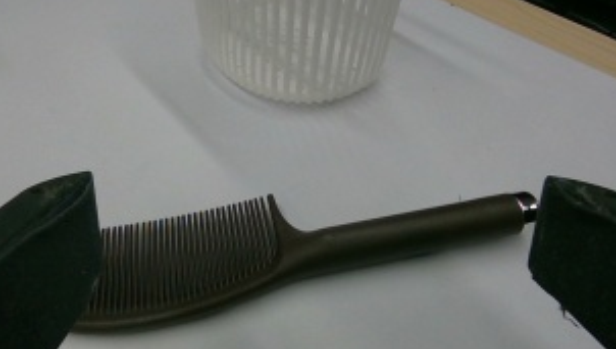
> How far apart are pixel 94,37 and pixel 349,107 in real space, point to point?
My estimate is 19.0 centimeters.
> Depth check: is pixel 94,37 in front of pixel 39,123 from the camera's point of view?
nope
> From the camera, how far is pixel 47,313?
6.3 centimeters, roughly.
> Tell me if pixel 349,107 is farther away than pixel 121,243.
yep
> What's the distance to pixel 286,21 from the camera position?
It's 21.6 centimeters away.
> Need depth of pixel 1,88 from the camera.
26.2 centimeters.
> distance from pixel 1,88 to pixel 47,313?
Just about 26.2 centimeters.
